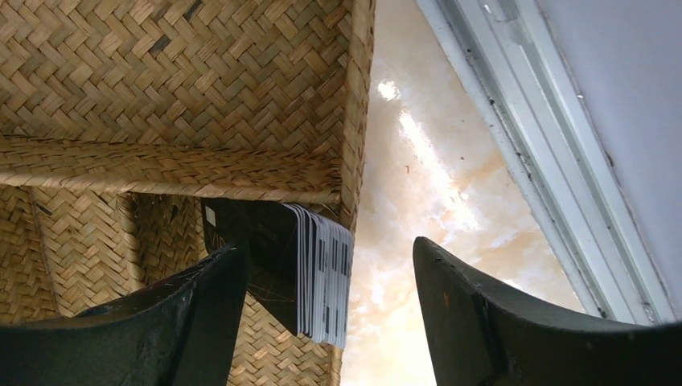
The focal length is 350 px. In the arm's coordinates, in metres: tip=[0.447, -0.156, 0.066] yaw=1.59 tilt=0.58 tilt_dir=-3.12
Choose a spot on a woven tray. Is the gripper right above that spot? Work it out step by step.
Woven tray: at (178, 100)
Where the gripper would land: (331, 243)
Gap right in the image ~ -0.075 m
Gap up in the image ~ 0.057 m
Image right, in the arm's axes = (cos(yaw), sin(yaw)) = (cos(1.59), sin(1.59)) = (-0.019, 1.000)
Image up, in the arm's axes = (-sin(yaw), cos(yaw)) = (-1.000, -0.019)
Move = gap right * image right + gap up * image up = -0.075 * (-0.019, 1.000) + 0.057 * (-1.000, -0.019) = (-0.056, -0.076) m
New position = tip + move = (0.447, -0.156) + (-0.056, -0.076) = (0.391, -0.232) m
Distance to move = sqrt((-0.056)**2 + (-0.076)**2) = 0.094 m
Lined up (within 0.02 m)? 0.094 >= 0.02, so no
